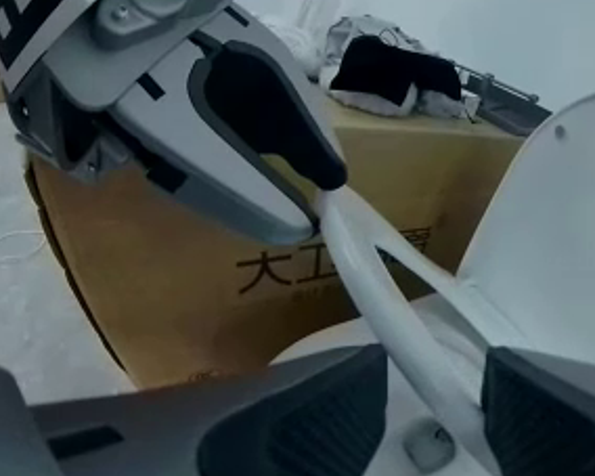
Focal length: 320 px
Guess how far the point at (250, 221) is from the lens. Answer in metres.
0.130

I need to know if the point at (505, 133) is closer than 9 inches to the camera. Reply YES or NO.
NO

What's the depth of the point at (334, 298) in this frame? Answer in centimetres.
59.2

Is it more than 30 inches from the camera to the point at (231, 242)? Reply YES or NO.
NO

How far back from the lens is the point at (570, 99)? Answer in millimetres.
416

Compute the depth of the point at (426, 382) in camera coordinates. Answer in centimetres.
9.8

